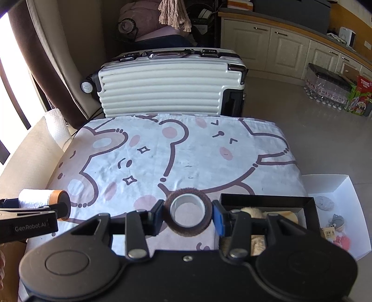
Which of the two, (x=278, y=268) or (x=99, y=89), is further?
(x=99, y=89)

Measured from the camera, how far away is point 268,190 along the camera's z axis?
1.222 ft

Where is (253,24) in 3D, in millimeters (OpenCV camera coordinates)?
(455, -965, 875)

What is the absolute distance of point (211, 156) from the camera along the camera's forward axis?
0.444 meters

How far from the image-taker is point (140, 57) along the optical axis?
0.492m

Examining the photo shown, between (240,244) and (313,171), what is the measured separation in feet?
2.483

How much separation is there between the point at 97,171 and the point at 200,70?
40.0 cm

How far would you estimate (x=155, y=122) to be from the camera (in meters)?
0.532

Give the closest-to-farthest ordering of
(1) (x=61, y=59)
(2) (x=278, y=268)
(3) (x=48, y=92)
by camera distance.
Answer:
(2) (x=278, y=268), (1) (x=61, y=59), (3) (x=48, y=92)

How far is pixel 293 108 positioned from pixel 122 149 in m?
1.021

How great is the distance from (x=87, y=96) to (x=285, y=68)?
1.378 m

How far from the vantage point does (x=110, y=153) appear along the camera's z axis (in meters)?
0.464

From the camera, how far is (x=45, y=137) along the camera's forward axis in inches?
16.00

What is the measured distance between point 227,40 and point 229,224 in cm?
131.5

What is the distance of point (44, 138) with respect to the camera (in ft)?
1.322

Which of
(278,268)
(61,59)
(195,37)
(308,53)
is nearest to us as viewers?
(278,268)

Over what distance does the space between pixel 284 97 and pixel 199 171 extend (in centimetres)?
99.7

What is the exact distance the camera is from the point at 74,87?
0.454m

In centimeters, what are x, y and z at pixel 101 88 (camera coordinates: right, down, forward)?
(-29.3, -24.2, 48.6)

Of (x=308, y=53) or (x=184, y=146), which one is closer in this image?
(x=184, y=146)

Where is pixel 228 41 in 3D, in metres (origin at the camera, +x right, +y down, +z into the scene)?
(0.282, -0.869, 1.014)

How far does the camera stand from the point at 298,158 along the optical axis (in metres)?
0.667
